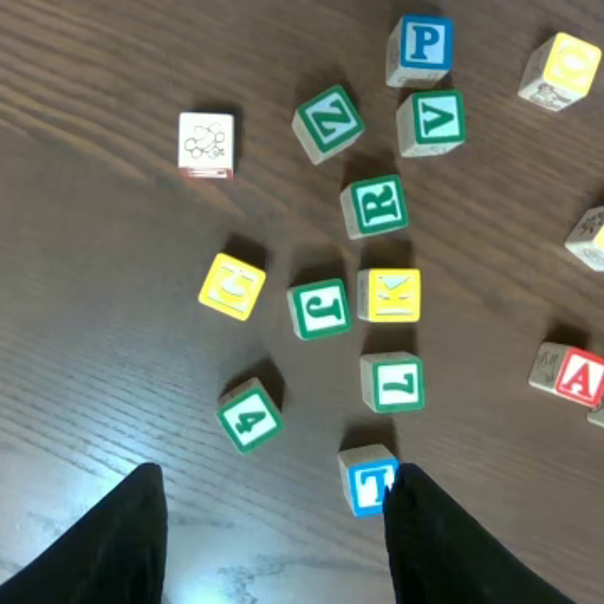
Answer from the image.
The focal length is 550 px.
lateral correction for the red-edged block at <588, 369>	right
the yellow block at <229, 291> separation from fingertips	21.6 centimeters
